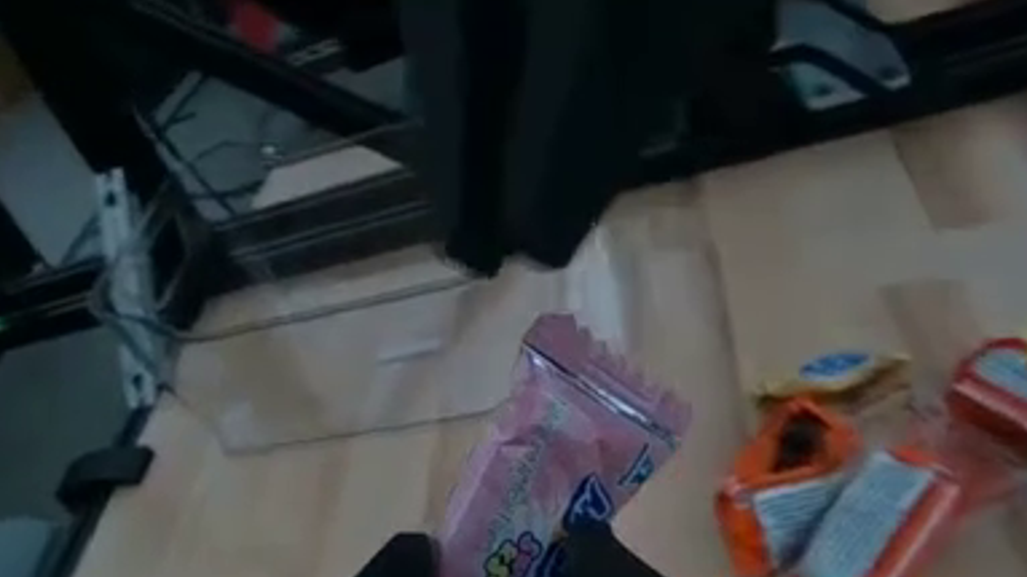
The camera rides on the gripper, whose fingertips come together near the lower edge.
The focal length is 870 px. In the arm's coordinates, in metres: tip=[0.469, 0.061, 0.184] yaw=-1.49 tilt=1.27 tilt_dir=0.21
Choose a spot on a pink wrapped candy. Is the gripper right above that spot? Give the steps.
Pink wrapped candy: pixel (529, 505)
Going straight down, the gripper lands at: (471, 561)
Offset right in the picture ≈ 0.009 m
Offset up in the picture ≈ 0.005 m
Picture right, in the arm's axes = (cos(yaw), sin(yaw)) = (cos(-1.49), sin(-1.49)) = (0.081, -0.997)
Picture up, in the arm's axes = (-sin(yaw), cos(yaw)) = (0.997, 0.081)
Move = offset right × picture right + offset up × picture up = 0.009 × (0.081, -0.997) + 0.005 × (0.997, 0.081) = (0.006, -0.009) m
New position = tip + move = (0.469, 0.061) + (0.006, -0.009) = (0.475, 0.052) m
Length of the move = √(0.006² + (-0.009)²) = 0.011 m
Lined up (within 0.02 m)? 0.011 < 0.02, so yes
